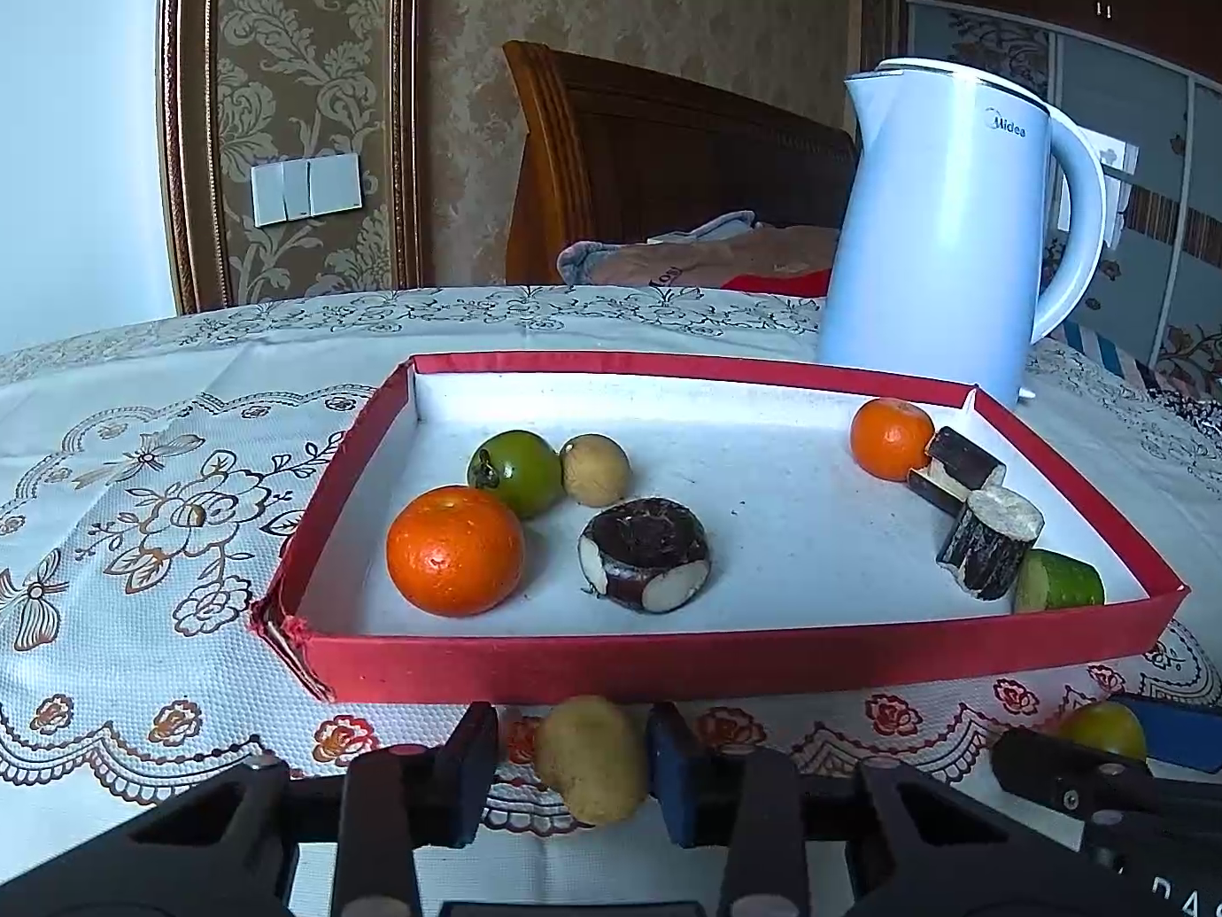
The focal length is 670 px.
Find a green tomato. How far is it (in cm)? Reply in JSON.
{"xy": [517, 471], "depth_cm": 23.8}
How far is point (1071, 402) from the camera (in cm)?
44.3
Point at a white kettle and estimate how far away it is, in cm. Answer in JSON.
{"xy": [951, 228], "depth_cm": 31.2}
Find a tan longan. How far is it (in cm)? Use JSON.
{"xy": [592, 759], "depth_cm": 13.6}
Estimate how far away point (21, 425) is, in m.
0.345
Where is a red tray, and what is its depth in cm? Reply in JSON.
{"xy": [668, 662], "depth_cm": 16.7}
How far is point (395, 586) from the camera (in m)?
0.201
